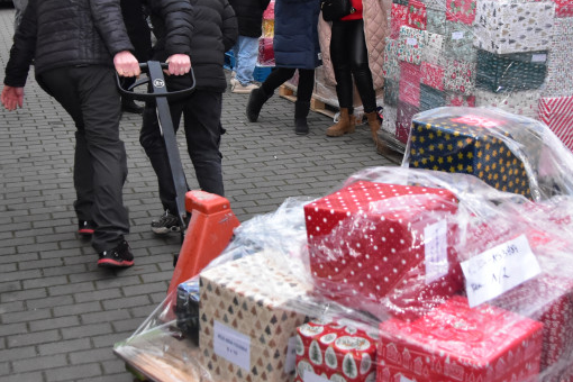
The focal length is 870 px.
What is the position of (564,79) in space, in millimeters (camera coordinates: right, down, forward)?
(1812, -729, 5666)

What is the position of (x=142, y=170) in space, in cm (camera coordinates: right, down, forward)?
(-103, -15, 621)

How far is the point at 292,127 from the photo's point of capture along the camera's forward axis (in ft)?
24.6

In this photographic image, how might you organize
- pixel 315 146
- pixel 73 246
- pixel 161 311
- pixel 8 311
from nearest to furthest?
pixel 161 311 → pixel 8 311 → pixel 73 246 → pixel 315 146

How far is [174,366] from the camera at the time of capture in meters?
3.17

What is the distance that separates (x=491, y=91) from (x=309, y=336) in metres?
3.34

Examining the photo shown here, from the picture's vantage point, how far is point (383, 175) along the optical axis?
3105 millimetres

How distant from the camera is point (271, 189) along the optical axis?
5.81 m

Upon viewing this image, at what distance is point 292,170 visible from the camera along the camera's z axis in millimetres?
6252

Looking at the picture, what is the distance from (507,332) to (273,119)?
545 centimetres

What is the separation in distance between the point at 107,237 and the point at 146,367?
142 cm

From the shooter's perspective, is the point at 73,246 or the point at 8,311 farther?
the point at 73,246

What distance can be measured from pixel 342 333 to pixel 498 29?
10.7 ft

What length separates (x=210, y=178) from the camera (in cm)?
464

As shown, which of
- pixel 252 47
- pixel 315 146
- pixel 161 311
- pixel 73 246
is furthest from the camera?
pixel 252 47

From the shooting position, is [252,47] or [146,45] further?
[252,47]

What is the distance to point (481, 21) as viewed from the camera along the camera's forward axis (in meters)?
5.48

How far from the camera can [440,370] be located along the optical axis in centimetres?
238

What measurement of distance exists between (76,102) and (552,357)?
2692mm

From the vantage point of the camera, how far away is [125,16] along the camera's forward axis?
186 inches

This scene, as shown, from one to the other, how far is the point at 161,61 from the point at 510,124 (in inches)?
72.0

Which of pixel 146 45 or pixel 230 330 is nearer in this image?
pixel 230 330

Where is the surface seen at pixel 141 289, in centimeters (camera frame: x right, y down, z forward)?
(-72, 48, 434)
